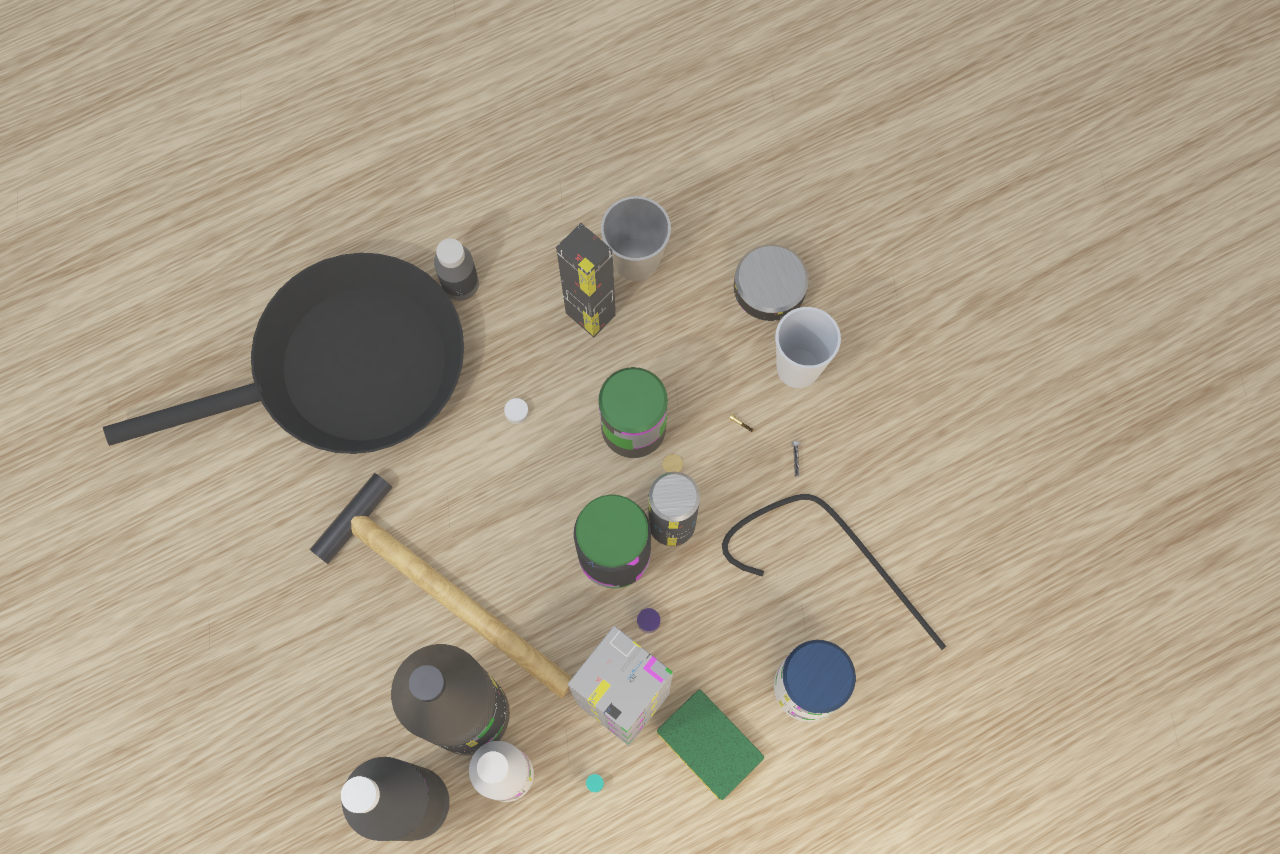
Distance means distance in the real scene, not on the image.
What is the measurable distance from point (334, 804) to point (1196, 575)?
0.969 m

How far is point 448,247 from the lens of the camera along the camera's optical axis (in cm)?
156.6

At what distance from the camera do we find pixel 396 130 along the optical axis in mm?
1713

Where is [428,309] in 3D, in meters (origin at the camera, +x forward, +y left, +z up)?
(1.637, 0.246, 0.137)

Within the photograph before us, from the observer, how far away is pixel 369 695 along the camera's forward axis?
1.522 metres

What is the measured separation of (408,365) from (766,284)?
422mm

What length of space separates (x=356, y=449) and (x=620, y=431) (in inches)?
11.84

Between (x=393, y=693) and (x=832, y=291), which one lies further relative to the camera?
(x=832, y=291)

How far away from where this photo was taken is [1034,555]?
156.3cm

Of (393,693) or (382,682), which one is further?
(382,682)

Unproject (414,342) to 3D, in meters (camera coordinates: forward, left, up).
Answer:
(1.631, 0.261, 0.098)

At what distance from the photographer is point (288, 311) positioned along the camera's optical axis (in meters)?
1.622

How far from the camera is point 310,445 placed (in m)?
1.554

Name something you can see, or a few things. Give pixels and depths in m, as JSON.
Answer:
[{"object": "cap", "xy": [648, 620], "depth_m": 1.526}, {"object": "bottle", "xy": [394, 800], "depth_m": 1.269}]

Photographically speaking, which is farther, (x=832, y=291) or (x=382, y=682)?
(x=832, y=291)

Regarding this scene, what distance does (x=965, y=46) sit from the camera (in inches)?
68.64

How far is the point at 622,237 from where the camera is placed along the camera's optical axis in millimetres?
1654

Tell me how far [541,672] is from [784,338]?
456 mm
